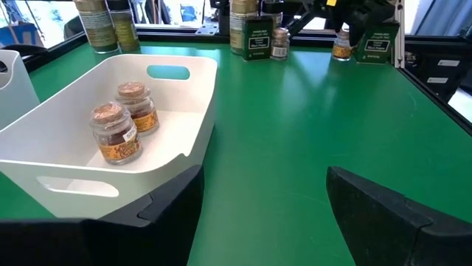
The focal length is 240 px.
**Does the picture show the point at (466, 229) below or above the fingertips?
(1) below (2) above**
(1) below

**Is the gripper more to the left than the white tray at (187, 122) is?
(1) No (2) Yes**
(1) No

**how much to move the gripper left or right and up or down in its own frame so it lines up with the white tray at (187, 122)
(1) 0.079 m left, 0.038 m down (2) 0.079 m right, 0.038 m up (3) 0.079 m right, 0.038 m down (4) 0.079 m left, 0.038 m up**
(1) 0.079 m left, 0.038 m down

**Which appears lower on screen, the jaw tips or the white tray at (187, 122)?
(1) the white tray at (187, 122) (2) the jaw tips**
(2) the jaw tips

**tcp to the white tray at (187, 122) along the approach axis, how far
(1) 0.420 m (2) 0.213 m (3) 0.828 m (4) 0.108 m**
(2) 0.213 m

